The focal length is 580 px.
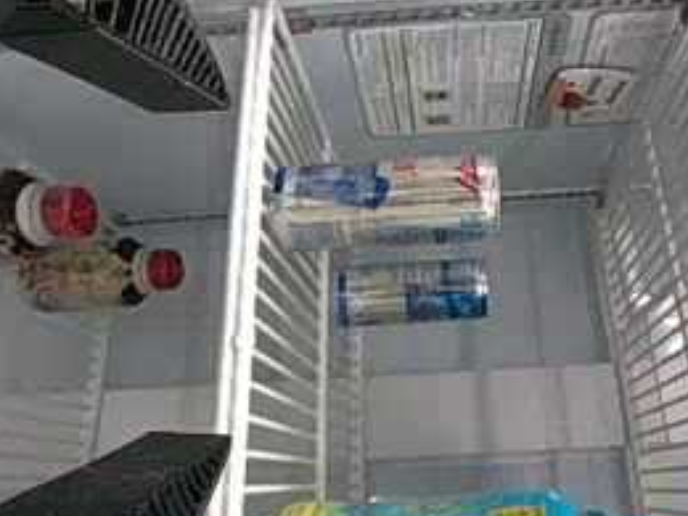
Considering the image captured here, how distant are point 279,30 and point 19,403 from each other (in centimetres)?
41.3

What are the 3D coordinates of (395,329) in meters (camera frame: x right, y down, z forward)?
(0.058, 0.079, 0.636)

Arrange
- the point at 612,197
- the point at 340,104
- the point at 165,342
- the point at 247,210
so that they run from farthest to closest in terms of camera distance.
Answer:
the point at 165,342 → the point at 612,197 → the point at 340,104 → the point at 247,210

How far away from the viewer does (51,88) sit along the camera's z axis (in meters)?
0.494

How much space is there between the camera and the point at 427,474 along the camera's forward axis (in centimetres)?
56.7

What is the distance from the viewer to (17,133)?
1.814 feet

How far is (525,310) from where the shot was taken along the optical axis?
2.025 feet

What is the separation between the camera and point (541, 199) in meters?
0.631

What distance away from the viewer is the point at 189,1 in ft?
1.321

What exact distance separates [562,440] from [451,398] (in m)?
0.119

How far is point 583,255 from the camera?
62.5cm

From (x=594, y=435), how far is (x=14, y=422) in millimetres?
538

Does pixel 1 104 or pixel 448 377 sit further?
pixel 448 377

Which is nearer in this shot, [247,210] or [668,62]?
[247,210]

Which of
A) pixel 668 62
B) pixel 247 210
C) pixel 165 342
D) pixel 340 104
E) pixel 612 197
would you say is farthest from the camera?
pixel 165 342

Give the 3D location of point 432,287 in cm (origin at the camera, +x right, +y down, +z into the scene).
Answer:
(7.3, 2.4, 46.7)

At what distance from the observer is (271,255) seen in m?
0.362

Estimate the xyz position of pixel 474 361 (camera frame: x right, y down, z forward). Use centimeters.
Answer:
(14.2, 11.2, 60.8)

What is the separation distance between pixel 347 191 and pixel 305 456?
7.60 inches

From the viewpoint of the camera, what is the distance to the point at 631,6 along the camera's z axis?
37.5 centimetres

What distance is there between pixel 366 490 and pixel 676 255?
37.4cm

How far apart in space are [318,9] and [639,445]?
47.8 cm

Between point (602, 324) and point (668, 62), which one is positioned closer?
point (668, 62)
